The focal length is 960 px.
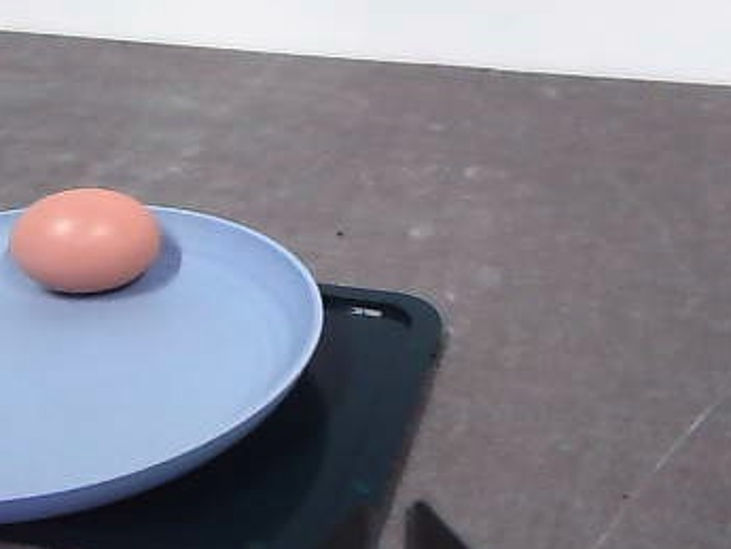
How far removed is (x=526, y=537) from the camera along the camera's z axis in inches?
11.67

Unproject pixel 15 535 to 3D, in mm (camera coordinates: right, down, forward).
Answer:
(-107, 80, 295)

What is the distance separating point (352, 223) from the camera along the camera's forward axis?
488 mm

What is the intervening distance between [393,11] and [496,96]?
0.112 metres

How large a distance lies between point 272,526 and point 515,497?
8.0 centimetres

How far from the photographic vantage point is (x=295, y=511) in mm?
300

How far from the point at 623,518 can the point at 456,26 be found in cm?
48.0

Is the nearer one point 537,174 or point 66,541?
point 66,541

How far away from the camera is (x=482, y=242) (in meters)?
0.470

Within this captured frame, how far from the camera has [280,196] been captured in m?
0.515

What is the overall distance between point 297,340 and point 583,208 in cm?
21.7

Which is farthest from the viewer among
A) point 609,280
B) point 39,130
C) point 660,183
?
point 39,130

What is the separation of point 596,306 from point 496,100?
0.884 feet

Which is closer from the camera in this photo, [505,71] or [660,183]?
[660,183]

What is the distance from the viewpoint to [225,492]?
0.308 metres

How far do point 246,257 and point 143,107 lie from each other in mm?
268

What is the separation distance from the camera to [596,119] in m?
0.626

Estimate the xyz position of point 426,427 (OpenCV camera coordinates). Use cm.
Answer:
(2.2, 5.5, 34.3)

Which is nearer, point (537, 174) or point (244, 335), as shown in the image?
point (244, 335)

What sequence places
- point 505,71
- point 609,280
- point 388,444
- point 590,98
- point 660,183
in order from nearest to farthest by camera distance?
1. point 388,444
2. point 609,280
3. point 660,183
4. point 590,98
5. point 505,71

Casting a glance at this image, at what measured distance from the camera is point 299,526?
294mm

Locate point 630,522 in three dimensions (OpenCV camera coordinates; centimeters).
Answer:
(8.4, 7.9, 30.2)

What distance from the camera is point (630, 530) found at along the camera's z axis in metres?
0.299
